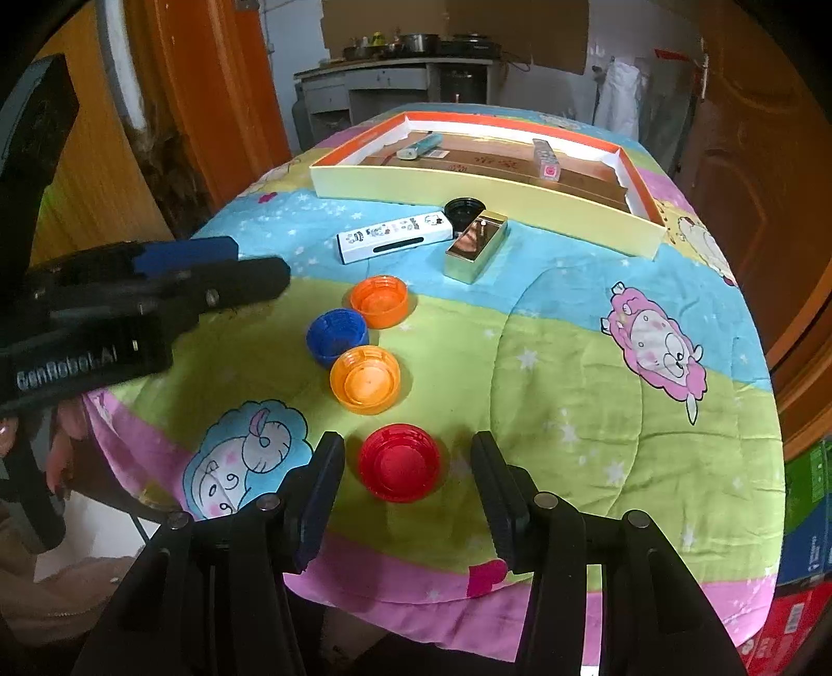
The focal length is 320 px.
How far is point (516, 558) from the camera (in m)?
0.066
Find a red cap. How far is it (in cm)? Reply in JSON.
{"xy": [400, 456], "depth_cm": 12.2}
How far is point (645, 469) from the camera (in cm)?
10.8
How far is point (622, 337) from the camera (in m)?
0.150
